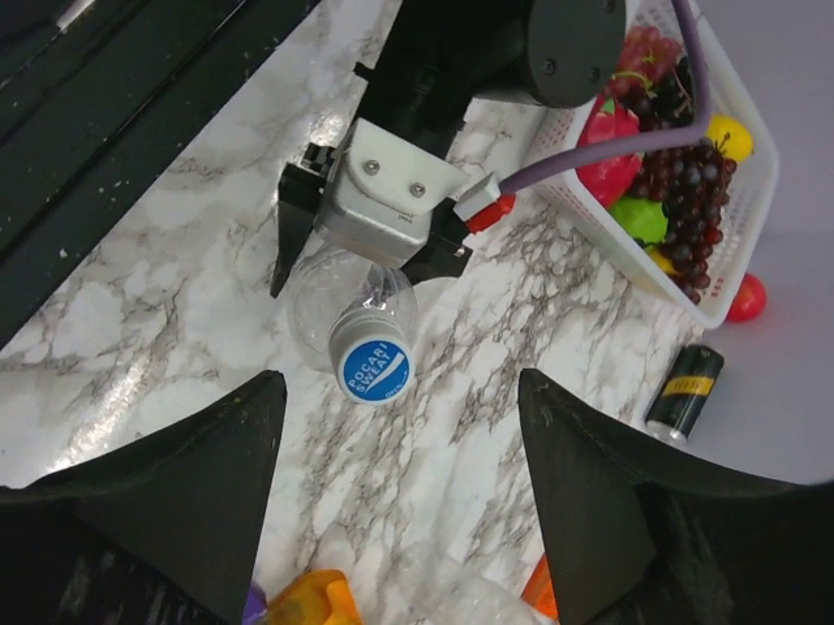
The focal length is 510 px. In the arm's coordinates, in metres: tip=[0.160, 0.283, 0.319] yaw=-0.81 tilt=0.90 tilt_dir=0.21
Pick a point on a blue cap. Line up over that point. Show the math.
Blue cap: at (370, 369)
Going straight down, the gripper lands at: (343, 359)
Error right in the image ≈ 0.009 m
Error up in the image ≈ -0.004 m
Image right, in the arm's axes = (cos(yaw), sin(yaw)) = (cos(-0.81), sin(-0.81)) = (0.689, -0.724)
Image up, in the arm's axes = (-sin(yaw), cos(yaw)) = (0.724, 0.689)
Move = error right × image right + error up × image up = 0.009 × (0.689, -0.724) + (-0.004) × (0.724, 0.689) = (0.003, -0.009) m
Target = tip + move = (0.160, 0.283) + (0.003, -0.009) = (0.163, 0.274) m
Length of the move = √(0.003² + (-0.009)²) = 0.009 m
Lined up before the move (within 0.02 m)? 0.009 < 0.02, so yes
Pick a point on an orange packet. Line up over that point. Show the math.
Orange packet: at (313, 599)
Going straight down, the gripper lands at: (343, 359)
Error right in the image ≈ 0.067 m, ignoring height (the point only appears left of the landing spot because of the viewpoint)
Error up in the image ≈ -0.265 m
Image right, in the arm's axes = (cos(yaw), sin(yaw)) = (cos(-0.81), sin(-0.81)) = (0.689, -0.724)
Image up, in the arm's axes = (-sin(yaw), cos(yaw)) = (0.724, 0.689)
Move = error right × image right + error up × image up = 0.067 × (0.689, -0.724) + (-0.265) × (0.724, 0.689) = (-0.146, -0.231) m
Target = tip + move = (0.160, 0.283) + (-0.146, -0.231) = (0.014, 0.052) m
Length of the move = √((-0.146)² + (-0.231)²) = 0.273 m
Lined up before the move (within 0.02 m)? 0.273 ≥ 0.02, so no
